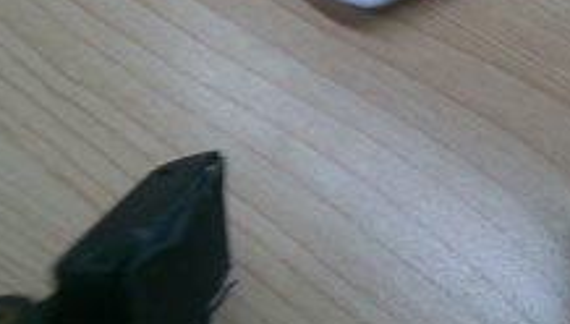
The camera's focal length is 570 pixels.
1. How far away does the spot at pixel (445, 116) sit from the point where this was shot in centimetres? Digits only.
12.6
2. How far away does the spot at pixel (205, 265) sit from the point where this was shot in centimetres? Digits only.
8.7
3. How far away does the spot at pixel (239, 79) sit from the point where this was shot in centimetres? Digits only.
14.1
4. How far away does the spot at pixel (508, 53) sit from the point where this was shot in centimetres? Digits only.
12.9
